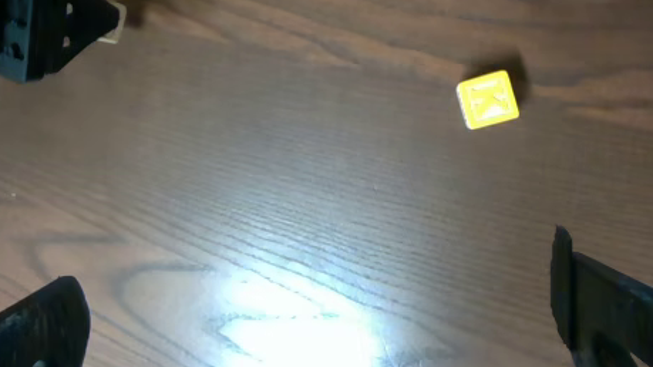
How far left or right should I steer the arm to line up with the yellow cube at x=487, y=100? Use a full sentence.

The lateral shift required before the jaws line up with the yellow cube at x=487, y=100 is 11.0 centimeters to the right.

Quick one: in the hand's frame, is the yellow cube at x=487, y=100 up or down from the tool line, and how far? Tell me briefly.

Go 2.7 centimeters down.

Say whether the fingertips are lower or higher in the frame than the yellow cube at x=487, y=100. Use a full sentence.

The fingertips are lower in the frame.

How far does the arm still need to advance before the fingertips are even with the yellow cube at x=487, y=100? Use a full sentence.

Along where the gripper points, the separation between its tips and the yellow cube at x=487, y=100 is 19.7 centimeters.

